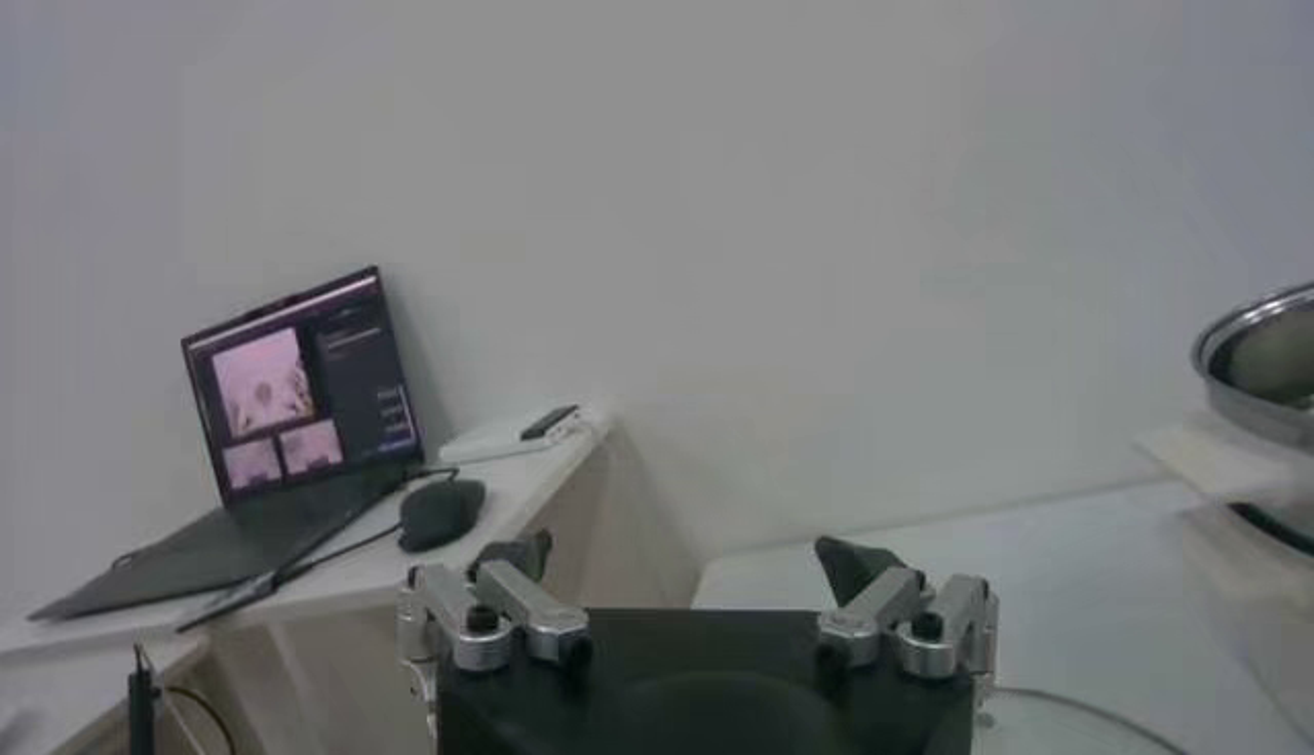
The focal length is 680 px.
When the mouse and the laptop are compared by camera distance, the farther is the laptop.
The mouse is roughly 6.6 cm across.
